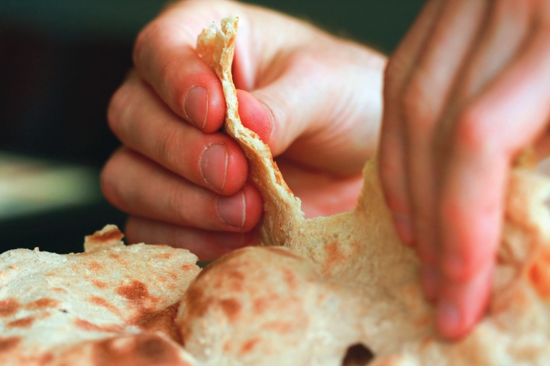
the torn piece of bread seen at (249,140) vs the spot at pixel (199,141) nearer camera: the torn piece of bread seen at (249,140)
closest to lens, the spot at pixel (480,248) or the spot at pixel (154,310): the spot at pixel (480,248)
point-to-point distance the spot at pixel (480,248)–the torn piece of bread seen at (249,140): 99 mm
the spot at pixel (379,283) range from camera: 219 mm
